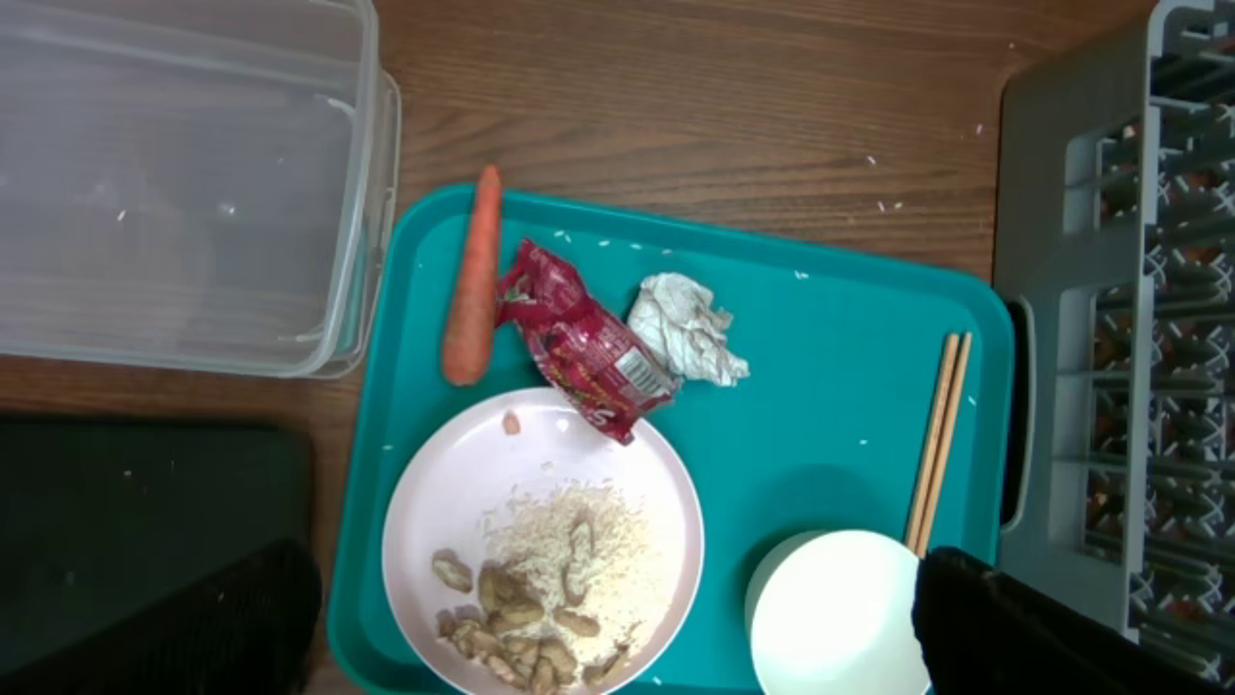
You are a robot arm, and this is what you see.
the red wrapper at (593,360) tip-to-tip length	12 cm
max dimension of the white tissue at (676,321)	8 cm
required jaw opening for the white tissue at (676,321)	4 cm
